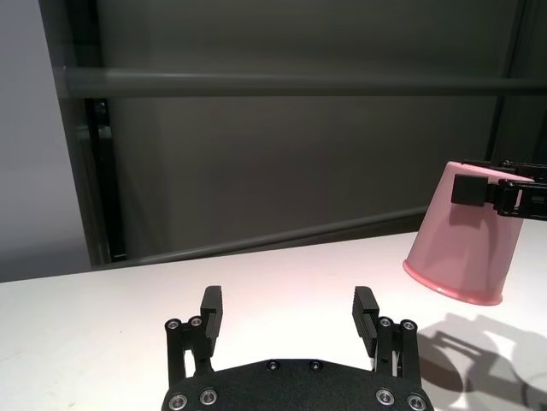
Query: what depth is the point at (491, 152) at
Result: ~1.302 m
Query: camera to the point at (536, 98) distance pls
Result: ~1.226 m
Query: From the camera, how far is the point at (345, 52)?
Result: ~0.924 m
Query: Say the depth of the point at (222, 40).
Result: ~0.788 m
Query: what depth is the point at (423, 175) at
Result: ~1.196 m
Query: Work out which of the point at (25, 189) and the point at (404, 83) is closer to the camera.
Result: the point at (25, 189)
